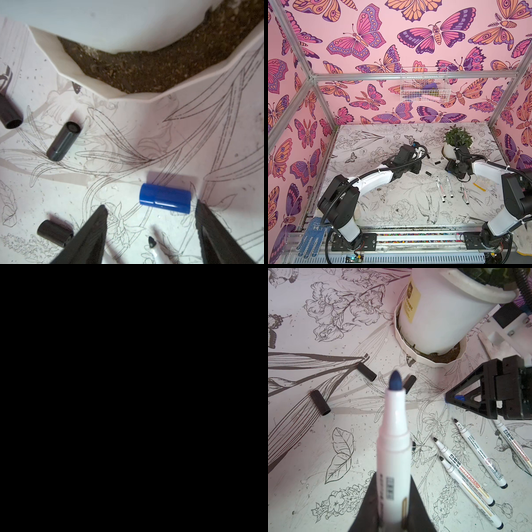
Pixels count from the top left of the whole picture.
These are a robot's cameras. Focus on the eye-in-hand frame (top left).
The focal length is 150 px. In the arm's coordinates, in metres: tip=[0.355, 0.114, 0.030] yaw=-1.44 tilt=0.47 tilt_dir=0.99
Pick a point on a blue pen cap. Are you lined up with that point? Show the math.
Blue pen cap: pixel (165, 200)
Going straight down, the gripper lands at: (153, 206)
Gap right in the image ≈ 0.008 m
Gap up in the image ≈ 0.004 m
Image right, in the arm's axes = (cos(yaw), sin(yaw)) = (cos(-1.44), sin(-1.44)) = (0.130, -0.991)
Image up, in the arm's axes = (-sin(yaw), cos(yaw)) = (0.991, 0.130)
Move = gap right · image right + gap up · image up = 0.008 · (0.130, -0.991) + 0.004 · (0.991, 0.130) = (0.005, -0.007) m
Target = tip + move = (0.355, 0.114) + (0.005, -0.007) = (0.360, 0.107) m
Length of the move = √(0.005² + (-0.007)²) = 0.009 m
Lined up (within 0.02 m)? 0.009 < 0.02, so yes
